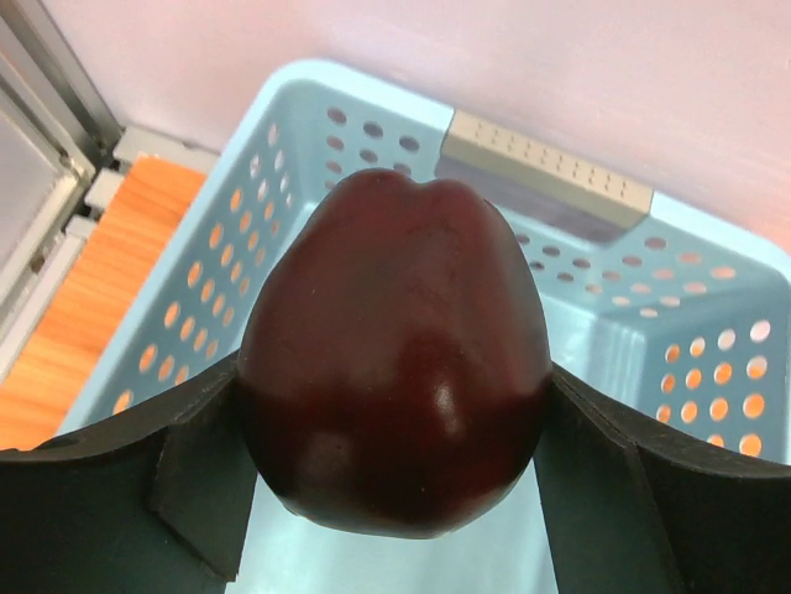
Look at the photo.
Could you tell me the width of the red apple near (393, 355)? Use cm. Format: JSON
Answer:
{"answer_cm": 6.9}
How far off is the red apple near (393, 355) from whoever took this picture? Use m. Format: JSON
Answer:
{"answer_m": 0.090}
